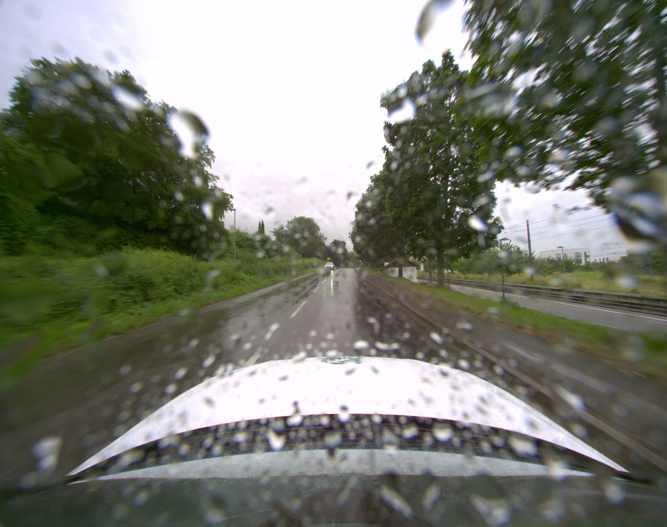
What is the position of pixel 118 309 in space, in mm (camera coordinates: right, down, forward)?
(-5762, 1239, 6534)

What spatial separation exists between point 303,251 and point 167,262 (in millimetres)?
63756

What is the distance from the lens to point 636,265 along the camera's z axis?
42.4 meters

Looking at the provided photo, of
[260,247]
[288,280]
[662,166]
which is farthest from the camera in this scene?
[260,247]

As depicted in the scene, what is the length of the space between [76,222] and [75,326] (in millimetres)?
13724

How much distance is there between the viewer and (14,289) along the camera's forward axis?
15.3ft

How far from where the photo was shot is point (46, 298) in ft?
17.0

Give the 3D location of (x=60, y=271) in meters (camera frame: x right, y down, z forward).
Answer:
(-6.72, 0.24, 6.03)

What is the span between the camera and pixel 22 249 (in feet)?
33.1

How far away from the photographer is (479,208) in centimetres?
1410

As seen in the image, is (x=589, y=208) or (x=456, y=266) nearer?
(x=589, y=208)

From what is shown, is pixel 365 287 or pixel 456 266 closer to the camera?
pixel 365 287

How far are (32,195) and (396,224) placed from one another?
666 inches

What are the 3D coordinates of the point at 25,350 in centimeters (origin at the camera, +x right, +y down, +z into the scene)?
(-512, 143, 408)

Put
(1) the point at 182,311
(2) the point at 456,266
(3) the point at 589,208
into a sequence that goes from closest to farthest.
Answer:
(3) the point at 589,208 → (1) the point at 182,311 → (2) the point at 456,266

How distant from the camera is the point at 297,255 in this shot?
218 ft

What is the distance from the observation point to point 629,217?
4.92 meters

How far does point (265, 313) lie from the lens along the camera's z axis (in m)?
7.74

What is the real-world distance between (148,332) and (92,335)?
138 cm

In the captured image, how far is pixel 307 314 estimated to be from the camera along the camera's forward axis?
7.47m

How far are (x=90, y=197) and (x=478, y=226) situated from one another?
20758mm

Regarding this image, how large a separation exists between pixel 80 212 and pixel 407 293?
72.8ft

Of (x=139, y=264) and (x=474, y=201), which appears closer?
(x=139, y=264)
